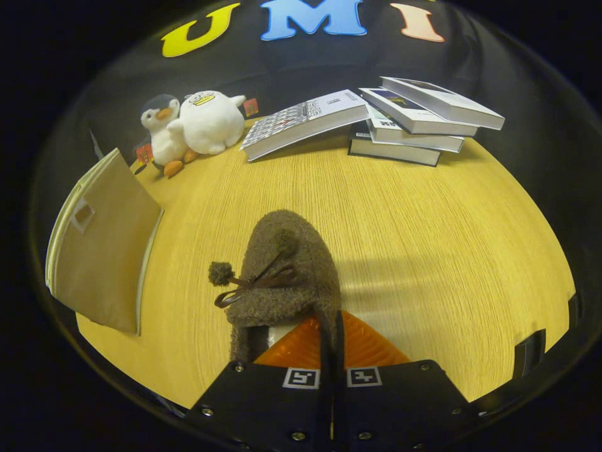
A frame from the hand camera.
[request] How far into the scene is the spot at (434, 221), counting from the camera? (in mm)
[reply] approx. 223 mm
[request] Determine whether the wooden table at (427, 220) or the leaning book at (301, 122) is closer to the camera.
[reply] the wooden table
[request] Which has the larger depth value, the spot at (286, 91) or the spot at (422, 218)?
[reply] the spot at (286, 91)
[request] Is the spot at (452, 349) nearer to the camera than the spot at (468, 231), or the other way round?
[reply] the spot at (452, 349)
